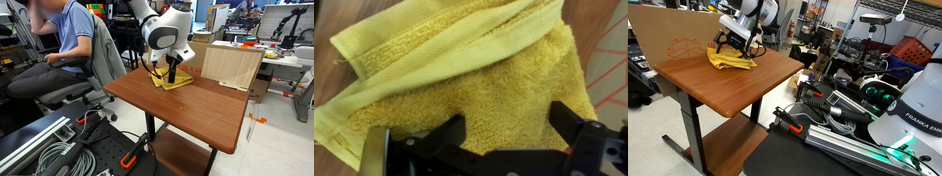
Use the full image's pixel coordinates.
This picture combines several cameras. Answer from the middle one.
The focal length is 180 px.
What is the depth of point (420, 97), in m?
0.128
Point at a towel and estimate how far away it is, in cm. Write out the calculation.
Pixel: (495, 83)
Edges: (345, 88), (580, 66)
Span in the image = √((580 - 345)² + (88 - 66)²) = 236 px
Real span ≈ 17.9 cm
Distance = focal length · real span / span in the image = 180 · 17.9 / 236 = 13.7 cm
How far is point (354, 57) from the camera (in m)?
0.111
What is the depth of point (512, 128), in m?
0.157
